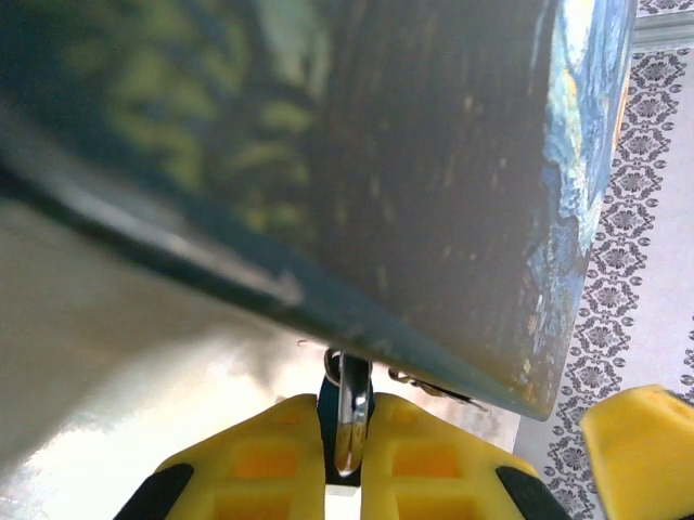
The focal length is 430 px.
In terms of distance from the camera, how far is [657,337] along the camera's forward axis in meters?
0.584

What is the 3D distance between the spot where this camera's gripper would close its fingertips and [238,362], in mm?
42

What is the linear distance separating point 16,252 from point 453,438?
8.2cm

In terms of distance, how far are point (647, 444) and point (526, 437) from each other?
54.9 centimetres

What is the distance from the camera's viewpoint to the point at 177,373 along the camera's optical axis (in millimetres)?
106

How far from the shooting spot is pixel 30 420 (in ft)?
0.263

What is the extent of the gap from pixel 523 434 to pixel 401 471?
66.9 centimetres

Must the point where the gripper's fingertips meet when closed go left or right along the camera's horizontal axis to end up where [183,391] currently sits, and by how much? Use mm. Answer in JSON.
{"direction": "left", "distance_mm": 41}

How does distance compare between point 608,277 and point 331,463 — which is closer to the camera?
point 331,463

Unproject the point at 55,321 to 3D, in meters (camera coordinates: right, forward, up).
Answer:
(-0.054, 0.081, -0.011)

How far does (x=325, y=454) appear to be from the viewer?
7.8 centimetres

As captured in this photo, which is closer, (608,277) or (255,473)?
(255,473)

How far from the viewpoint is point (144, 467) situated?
102mm

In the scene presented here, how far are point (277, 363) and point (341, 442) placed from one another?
0.214 ft

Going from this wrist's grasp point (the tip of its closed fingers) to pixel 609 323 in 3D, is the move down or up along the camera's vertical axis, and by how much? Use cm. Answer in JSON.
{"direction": "down", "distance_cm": 5.3}

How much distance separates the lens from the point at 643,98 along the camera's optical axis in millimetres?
652

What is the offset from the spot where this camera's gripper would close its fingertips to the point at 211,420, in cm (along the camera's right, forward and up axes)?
(-3.6, 2.4, -0.9)

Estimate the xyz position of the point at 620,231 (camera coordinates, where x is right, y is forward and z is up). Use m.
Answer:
(0.421, 0.633, 0.048)

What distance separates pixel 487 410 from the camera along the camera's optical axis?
0.404m

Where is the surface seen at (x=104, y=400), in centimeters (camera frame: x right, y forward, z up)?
(-5.1, 9.1, -3.0)

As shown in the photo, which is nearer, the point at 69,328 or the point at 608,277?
the point at 69,328

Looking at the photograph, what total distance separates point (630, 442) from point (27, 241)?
19.5cm

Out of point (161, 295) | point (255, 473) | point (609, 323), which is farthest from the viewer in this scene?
point (609, 323)

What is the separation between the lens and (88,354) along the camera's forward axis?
0.285 ft

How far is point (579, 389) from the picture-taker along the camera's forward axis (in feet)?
2.029

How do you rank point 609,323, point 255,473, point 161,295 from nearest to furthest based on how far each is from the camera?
point 255,473, point 161,295, point 609,323

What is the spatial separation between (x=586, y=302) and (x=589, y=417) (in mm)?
553
